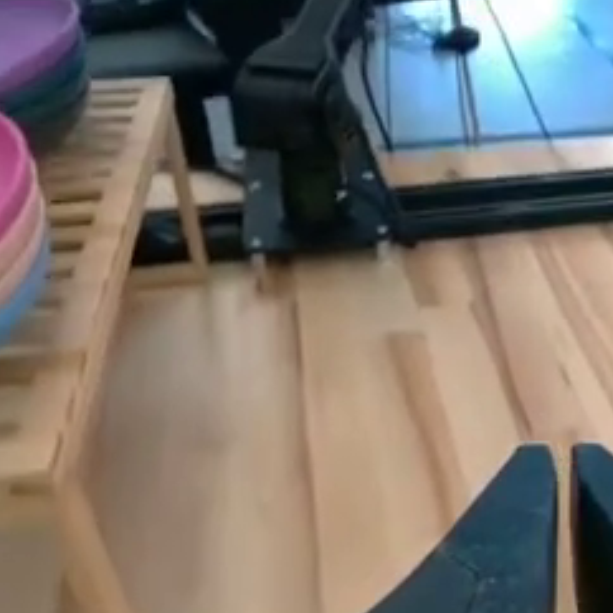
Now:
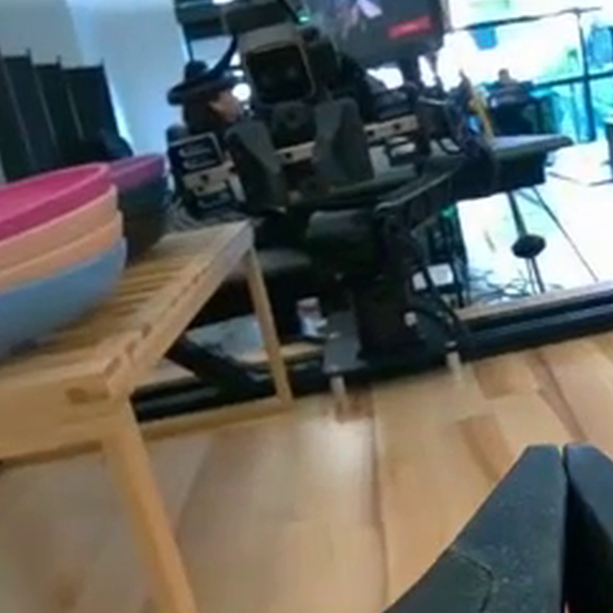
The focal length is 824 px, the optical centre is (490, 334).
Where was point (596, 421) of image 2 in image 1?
[526, 362]
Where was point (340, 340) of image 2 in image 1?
[261, 196]
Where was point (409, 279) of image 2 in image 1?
[342, 147]
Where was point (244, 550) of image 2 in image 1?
[167, 489]
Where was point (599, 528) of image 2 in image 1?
on the gripper
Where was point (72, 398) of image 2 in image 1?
[13, 492]
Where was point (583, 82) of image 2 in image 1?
out of view
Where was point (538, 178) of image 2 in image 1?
out of view
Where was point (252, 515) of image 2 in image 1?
[172, 436]
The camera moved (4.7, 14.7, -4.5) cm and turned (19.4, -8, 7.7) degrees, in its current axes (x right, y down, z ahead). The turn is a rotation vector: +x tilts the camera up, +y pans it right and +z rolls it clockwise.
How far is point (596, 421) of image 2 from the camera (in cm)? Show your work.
Same point in image 1: (526, 362)
Lens distortion: small
Corrected for the turn = (526, 362) rotated by (-19.4, 8, -7.7) degrees = (674, 645)
Shift in y = 645 - 421 = 224 px
Pixels from centre = 645 - 334 = 311 px
Depth = (focal length * move down - pixels from centre * move ahead) / shift = (824 * 14.7 - 311 * (-4.5)) / 224 = (12112.8 - (-1399.5)) / 224 = 13512.3 / 224 = 60.3 cm
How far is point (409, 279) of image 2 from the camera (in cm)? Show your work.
Same point in image 1: (342, 147)
Lens distortion: small
Corrected for the turn = (342, 147) rotated by (-19.4, 8, -7.7) degrees = (456, 443)
Shift in y = 443 - 279 = 164 px
Pixels from centre = 443 - 334 = 109 px
Depth = (focal length * move down - pixels from centre * move ahead) / shift = (824 * 14.7 - 109 * (-4.5)) / 164 = (12112.8 - (-490.5)) / 164 = 12603.3 / 164 = 76.8 cm
